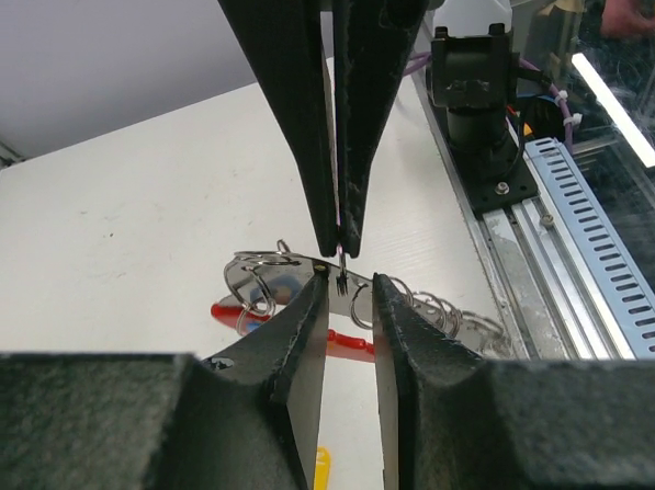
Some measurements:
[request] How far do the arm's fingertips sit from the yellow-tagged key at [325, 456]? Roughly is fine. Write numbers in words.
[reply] twenty-seven centimetres
